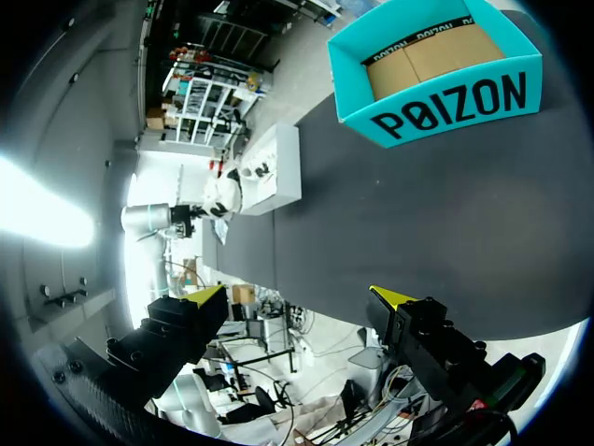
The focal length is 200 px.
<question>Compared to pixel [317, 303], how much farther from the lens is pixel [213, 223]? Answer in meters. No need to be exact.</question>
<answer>about 1.1 m</answer>
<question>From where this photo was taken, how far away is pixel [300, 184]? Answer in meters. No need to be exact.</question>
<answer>about 0.7 m</answer>
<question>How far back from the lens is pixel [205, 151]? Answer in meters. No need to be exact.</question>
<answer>about 4.8 m</answer>
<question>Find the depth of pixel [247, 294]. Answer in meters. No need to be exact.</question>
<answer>about 2.8 m</answer>
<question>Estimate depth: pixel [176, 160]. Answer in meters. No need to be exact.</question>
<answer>about 4.4 m</answer>
